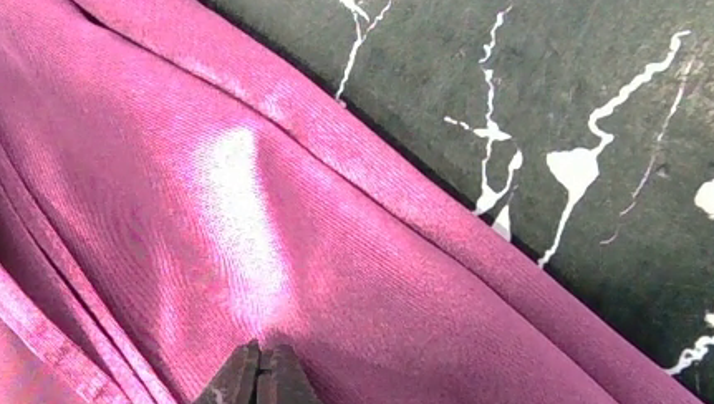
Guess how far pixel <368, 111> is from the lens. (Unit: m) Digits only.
0.136
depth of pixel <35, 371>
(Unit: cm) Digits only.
17.9
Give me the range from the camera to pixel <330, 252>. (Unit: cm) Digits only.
13.5
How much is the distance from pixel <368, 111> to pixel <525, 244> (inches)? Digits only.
1.5
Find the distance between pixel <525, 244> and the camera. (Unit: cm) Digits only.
12.3
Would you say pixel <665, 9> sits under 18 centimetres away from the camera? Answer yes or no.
yes
